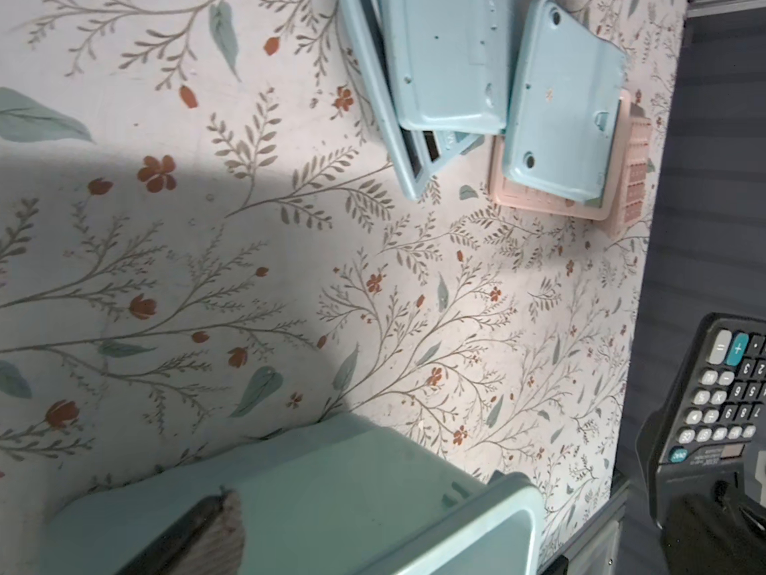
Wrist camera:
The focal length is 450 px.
Along the approach axis only, how far from the fingertips to the calculator at (722, 391) (centimetres)? Format: JSON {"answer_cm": 18.5}
Along the approach axis only, how far from the fingertips to the storage box at (361, 500) (centimetres)? Format: JSON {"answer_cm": 7.5}
Should the hand be moved left or right to match up with the calculator at (722, 391)? Format: JSON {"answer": "right"}
Horizontally speaking, is the storage box at (361, 500) right of the tool tip? Format: JSON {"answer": false}
